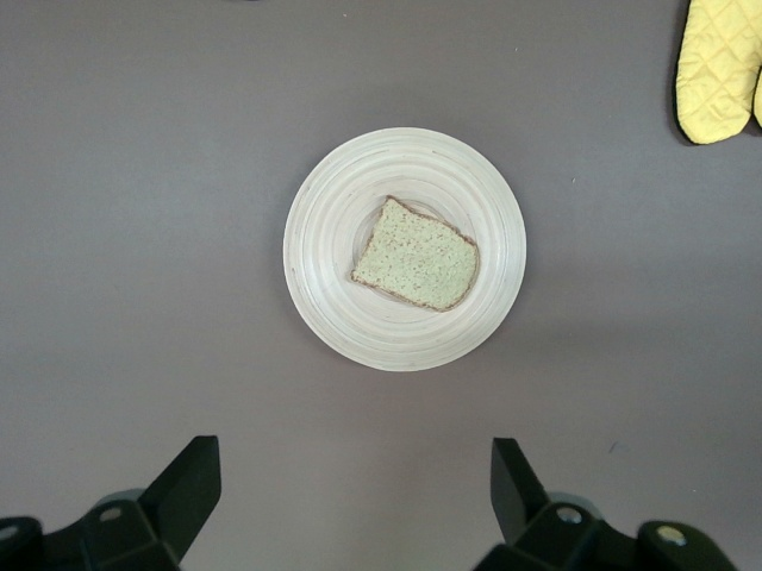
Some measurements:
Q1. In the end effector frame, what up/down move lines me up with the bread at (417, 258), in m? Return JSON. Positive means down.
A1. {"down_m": -0.065}

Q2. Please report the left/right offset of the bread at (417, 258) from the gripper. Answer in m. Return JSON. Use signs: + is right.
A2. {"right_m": 0.051}

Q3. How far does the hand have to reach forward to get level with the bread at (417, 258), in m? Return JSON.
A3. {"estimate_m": 0.430}

